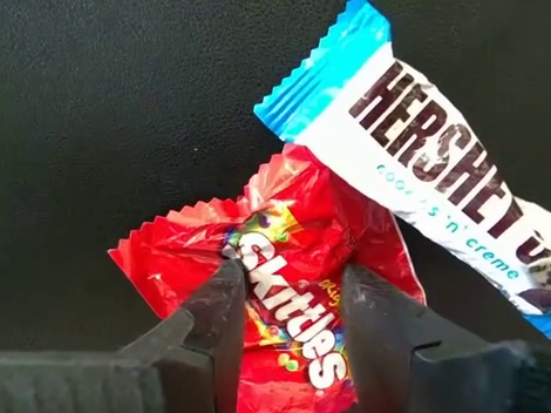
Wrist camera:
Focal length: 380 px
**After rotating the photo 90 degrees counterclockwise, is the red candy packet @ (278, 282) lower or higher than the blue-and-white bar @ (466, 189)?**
Lower.

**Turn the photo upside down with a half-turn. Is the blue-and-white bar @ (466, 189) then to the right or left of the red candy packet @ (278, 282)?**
Left.

